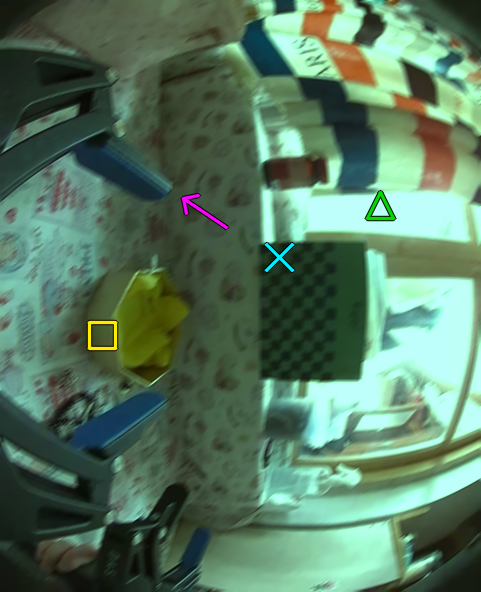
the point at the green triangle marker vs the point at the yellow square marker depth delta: 237 mm
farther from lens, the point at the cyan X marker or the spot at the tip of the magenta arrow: the spot at the tip of the magenta arrow
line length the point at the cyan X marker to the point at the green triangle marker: 353 mm
